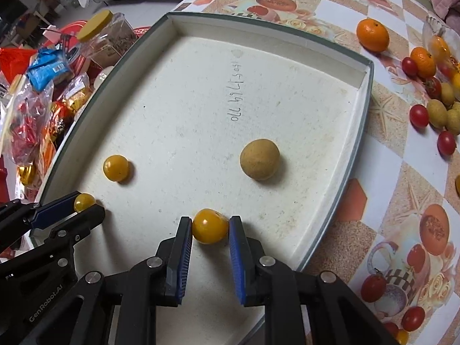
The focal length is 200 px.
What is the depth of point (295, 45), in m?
0.137
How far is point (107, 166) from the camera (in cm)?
15.0
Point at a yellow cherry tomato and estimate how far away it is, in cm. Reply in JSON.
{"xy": [209, 226], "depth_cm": 11.4}
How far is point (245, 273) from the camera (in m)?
0.072
